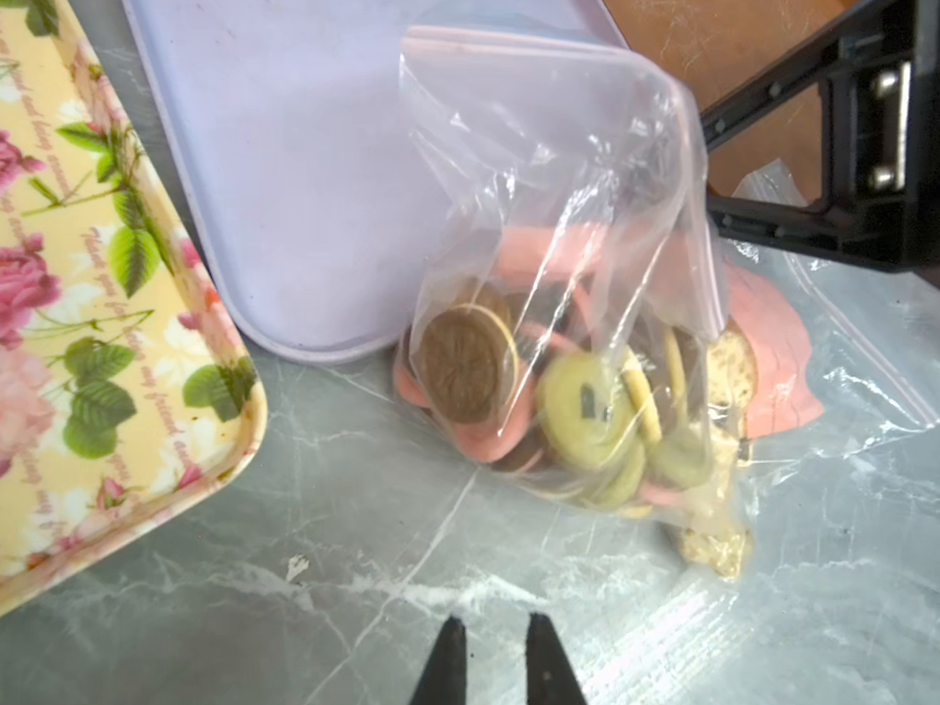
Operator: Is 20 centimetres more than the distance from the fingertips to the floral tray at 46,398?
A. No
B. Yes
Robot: B
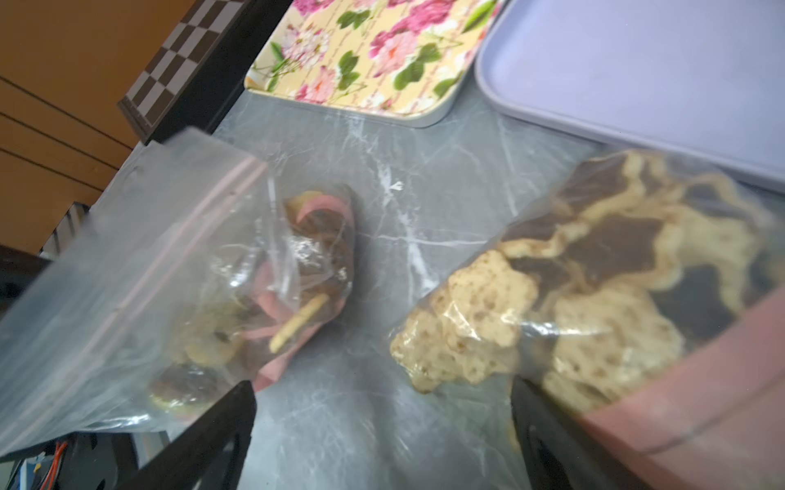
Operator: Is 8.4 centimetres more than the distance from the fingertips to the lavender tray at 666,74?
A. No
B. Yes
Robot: A
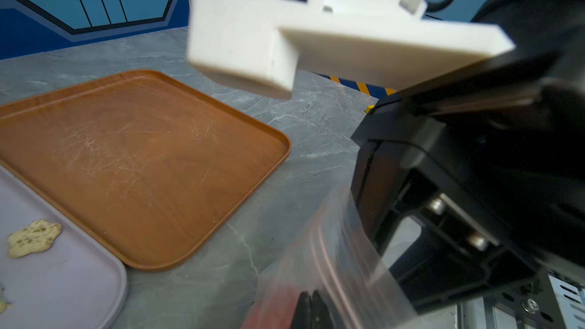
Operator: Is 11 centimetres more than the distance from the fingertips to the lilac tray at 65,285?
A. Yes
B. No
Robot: B
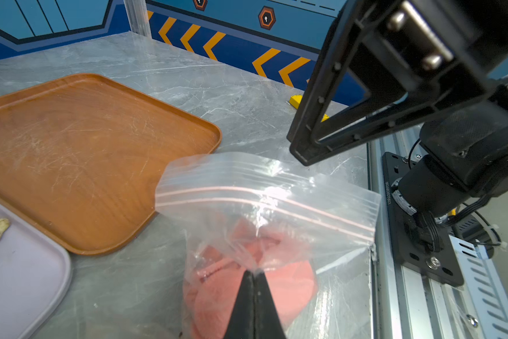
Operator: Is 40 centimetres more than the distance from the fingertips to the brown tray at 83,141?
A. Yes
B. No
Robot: A
